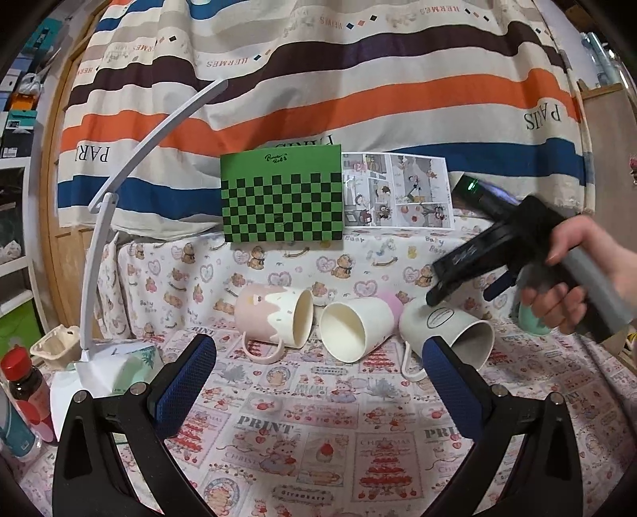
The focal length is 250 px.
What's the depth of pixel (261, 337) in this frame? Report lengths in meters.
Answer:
around 0.308 m
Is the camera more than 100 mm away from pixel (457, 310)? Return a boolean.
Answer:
true
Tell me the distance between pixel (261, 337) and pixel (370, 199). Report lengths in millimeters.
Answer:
around 303 mm
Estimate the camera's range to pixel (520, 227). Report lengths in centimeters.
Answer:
around 14.3 cm
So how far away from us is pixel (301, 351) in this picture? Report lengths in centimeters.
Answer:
around 32.0 cm
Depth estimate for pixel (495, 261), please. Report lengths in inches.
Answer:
around 7.0 in
